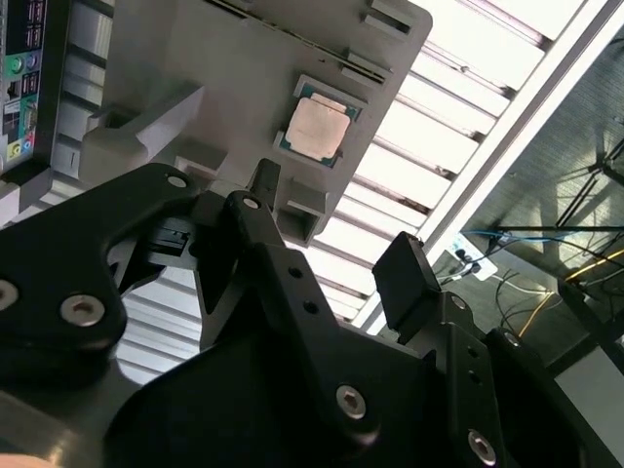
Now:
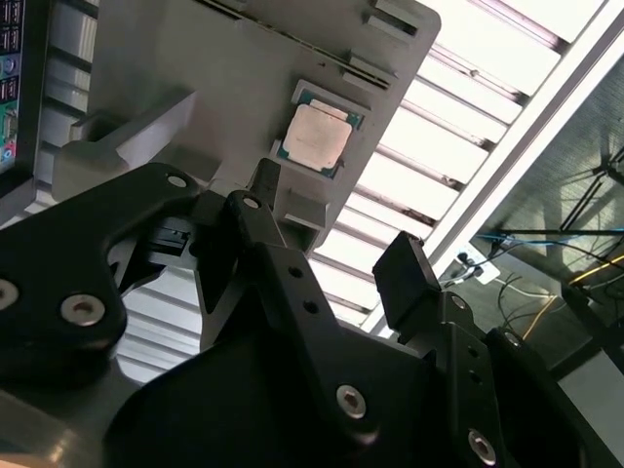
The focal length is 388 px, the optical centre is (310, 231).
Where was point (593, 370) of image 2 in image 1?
[590, 366]
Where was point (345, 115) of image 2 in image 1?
[344, 108]
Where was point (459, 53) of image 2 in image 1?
[450, 50]
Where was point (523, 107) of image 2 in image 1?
[510, 101]
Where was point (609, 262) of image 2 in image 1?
[605, 258]
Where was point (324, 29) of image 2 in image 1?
[324, 28]
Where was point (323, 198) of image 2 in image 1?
[323, 187]
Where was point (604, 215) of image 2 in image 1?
[599, 213]
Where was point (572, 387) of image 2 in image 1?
[569, 383]
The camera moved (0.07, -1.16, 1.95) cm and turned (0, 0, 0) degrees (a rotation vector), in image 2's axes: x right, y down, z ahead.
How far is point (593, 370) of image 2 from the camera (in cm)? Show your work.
In image 1: (590, 366)
Lens distortion: small
With the camera's turn undone = (590, 366) rotated by (0, 0, 0) degrees = (590, 366)
Parallax in y = 366 − 370 = -4 px, too small to triangulate
Depth ≈ 150.4 cm
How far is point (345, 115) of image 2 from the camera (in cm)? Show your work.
In image 1: (344, 108)
Lens distortion: small
With the camera's turn undone = (344, 108) rotated by (0, 0, 0) degrees = (344, 108)
Parallax in y = 108 − 115 = -7 px, too small to triangulate
Depth ≈ 27.8 cm
